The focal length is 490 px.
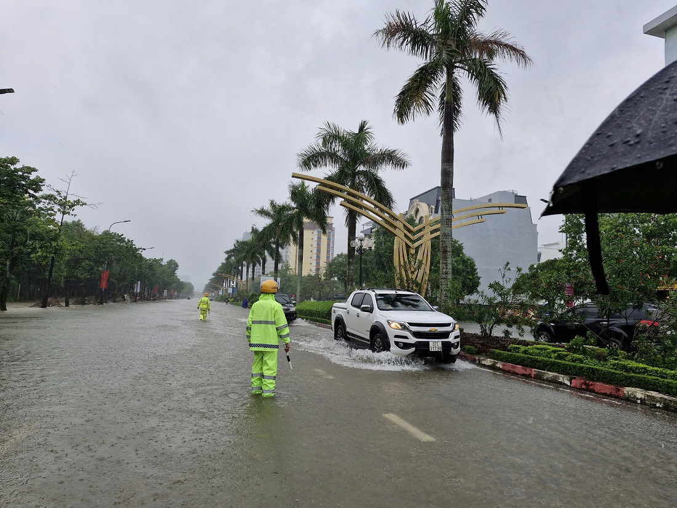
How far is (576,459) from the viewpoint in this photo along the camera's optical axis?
451 centimetres

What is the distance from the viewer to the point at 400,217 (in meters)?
20.9

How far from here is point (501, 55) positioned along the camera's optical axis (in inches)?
643

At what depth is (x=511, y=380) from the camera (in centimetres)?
920

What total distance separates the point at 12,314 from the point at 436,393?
27279mm

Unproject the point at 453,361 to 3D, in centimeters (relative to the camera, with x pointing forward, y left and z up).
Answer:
(1088, -257, -241)

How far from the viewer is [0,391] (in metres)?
6.75

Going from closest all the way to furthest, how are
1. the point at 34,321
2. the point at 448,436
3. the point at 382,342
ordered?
1. the point at 448,436
2. the point at 382,342
3. the point at 34,321

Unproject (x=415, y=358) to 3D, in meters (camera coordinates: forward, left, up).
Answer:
(10.90, -1.72, -2.34)

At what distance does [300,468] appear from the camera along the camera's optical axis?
4047 millimetres

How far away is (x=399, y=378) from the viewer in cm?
871

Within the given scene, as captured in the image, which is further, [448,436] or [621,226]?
[621,226]

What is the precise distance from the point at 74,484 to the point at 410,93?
15045mm

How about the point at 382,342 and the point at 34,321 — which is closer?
the point at 382,342

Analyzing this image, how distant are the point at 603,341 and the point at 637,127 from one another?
37.0 ft

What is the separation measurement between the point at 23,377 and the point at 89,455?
4.58 meters

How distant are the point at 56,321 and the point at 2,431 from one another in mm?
19308

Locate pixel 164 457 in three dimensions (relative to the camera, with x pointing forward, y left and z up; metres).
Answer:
(4.26, 1.53, -1.78)

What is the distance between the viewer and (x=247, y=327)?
725cm

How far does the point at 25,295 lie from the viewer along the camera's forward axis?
56.3m

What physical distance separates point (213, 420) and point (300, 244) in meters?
35.5

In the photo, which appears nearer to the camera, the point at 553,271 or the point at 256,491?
the point at 256,491

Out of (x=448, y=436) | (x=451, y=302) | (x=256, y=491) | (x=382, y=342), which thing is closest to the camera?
(x=256, y=491)
